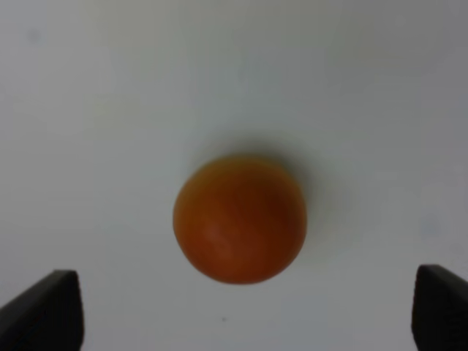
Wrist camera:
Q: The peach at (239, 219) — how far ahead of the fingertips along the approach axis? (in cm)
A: 6.8
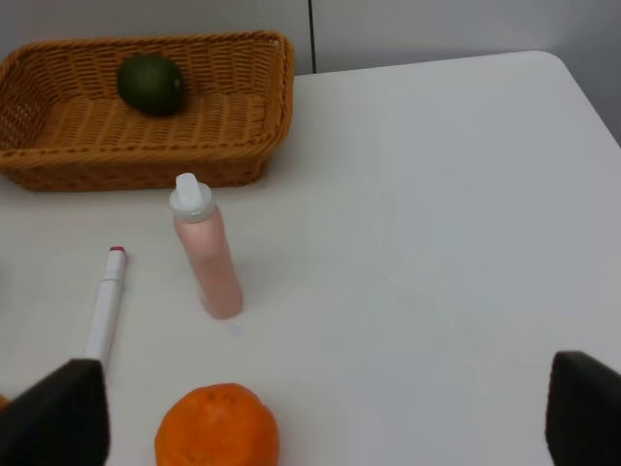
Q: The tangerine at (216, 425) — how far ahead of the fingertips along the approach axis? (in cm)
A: 17.3
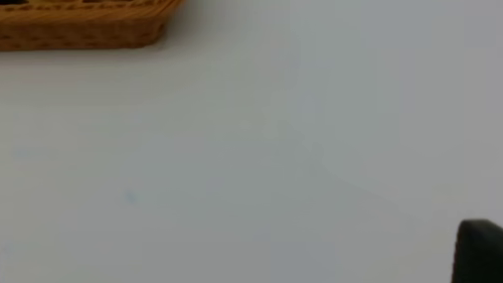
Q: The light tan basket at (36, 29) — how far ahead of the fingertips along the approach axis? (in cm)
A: 40.4
